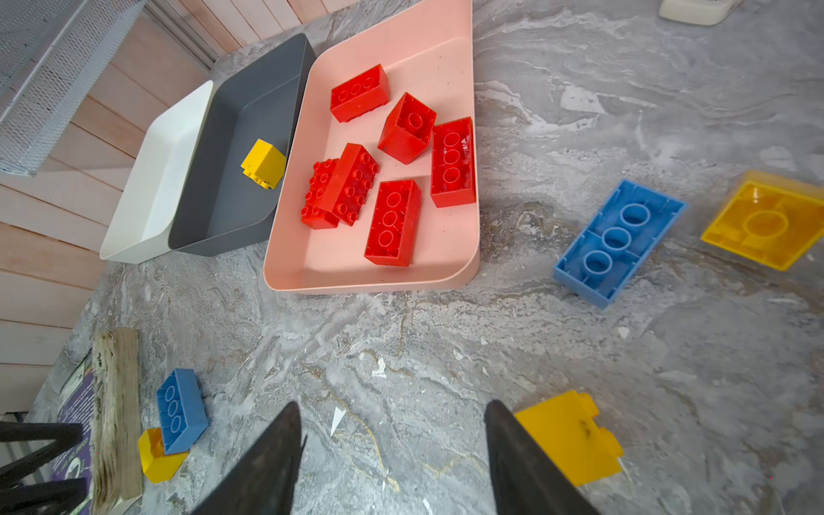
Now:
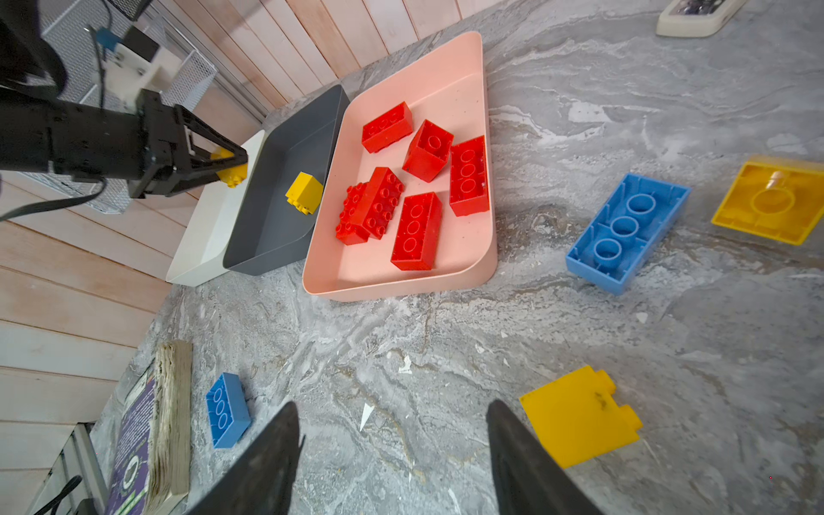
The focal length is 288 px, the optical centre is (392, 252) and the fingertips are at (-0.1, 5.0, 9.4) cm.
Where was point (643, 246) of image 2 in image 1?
[634, 262]
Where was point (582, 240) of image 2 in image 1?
[572, 249]
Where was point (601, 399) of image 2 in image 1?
[586, 427]
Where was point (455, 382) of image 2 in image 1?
[432, 389]
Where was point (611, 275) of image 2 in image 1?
[601, 291]
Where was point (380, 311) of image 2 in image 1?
[351, 307]
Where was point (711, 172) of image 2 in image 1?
[702, 182]
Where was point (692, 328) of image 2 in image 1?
[671, 346]
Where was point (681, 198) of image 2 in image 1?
[677, 213]
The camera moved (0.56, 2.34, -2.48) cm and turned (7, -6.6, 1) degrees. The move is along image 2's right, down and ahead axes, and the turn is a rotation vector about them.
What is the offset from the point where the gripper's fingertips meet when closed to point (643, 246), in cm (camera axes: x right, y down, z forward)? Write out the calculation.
Same point in image 1: (634, 262)
Lens distortion: small
With the camera's turn undone = (634, 262) rotated by (-7, 6.6, -1) degrees = (701, 296)
Parallax in x = 701 - 643 = 58 px
Pixels from centre = 701 - 392 = 309 px
Depth = (focal length × move right - pixels from centre × move ahead) / parallax = (288 × 0.56 - 309 × (-2.48)) / 58 = (161.28 - (-766.32)) / 58 = 927.6 / 58 = 16.0 cm
Right of the camera = (x - centre x) × depth / focal length = (643 - 392) × 16.0 / 288 = 13.9 cm
Down from the camera = (y - centre y) × depth / focal length = (246 - 252) × 16.0 / 288 = -0.3 cm
From the fingertips = (right, down, depth) - fingertips = (13.9, -0.3, 16.0) - (-0.1, 5.0, 9.4) = (14.0, -5.3, 6.6) cm
Is that point where the fingertips would close? no
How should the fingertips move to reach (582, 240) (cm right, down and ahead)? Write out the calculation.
Same point in image 1: (572, 249)
Lens distortion: small
With the camera's turn undone = (572, 249) rotated by (-7, 6.6, -1) degrees = (623, 282)
Parallax in y = 282 - 240 = 42 px
Pixels from centre = 282 - 252 = 30 px
Depth = (focal length × move down - pixels from centre × move ahead) / parallax = (288 × 2.34 - 30 × (-2.48)) / 42 = (673.92 - (-74.4)) / 42 = 748.32 / 42 = 17.8 cm
Right of the camera ≈ 11.9 cm
Down from the camera ≈ -0.7 cm
From the fingertips = (right, down, depth) - fingertips = (11.9, -0.7, 17.8) - (-0.1, 5.0, 9.4) = (12.0, -5.7, 8.4) cm
Is that point where the fingertips would close? no
